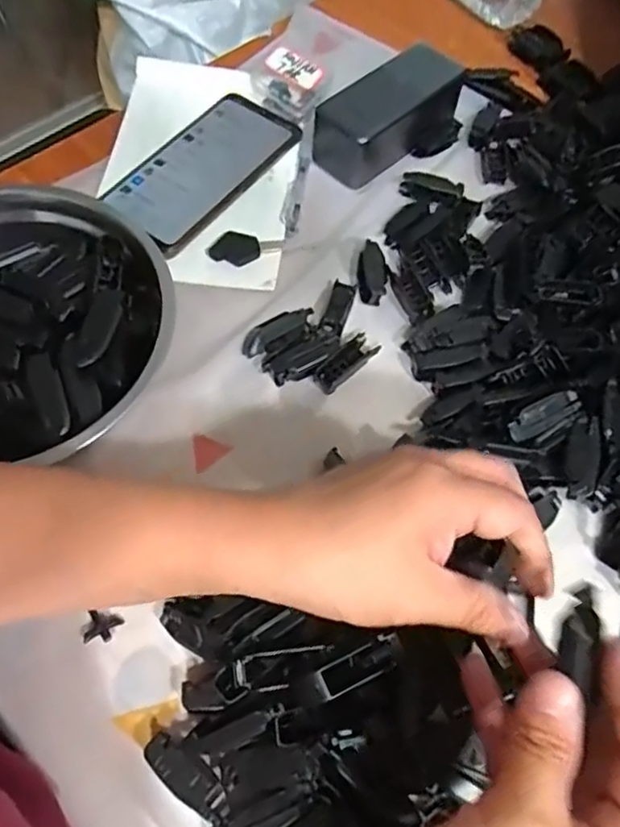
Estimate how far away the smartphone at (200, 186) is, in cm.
49.0
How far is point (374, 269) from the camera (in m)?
0.45
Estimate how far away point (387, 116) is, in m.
0.48
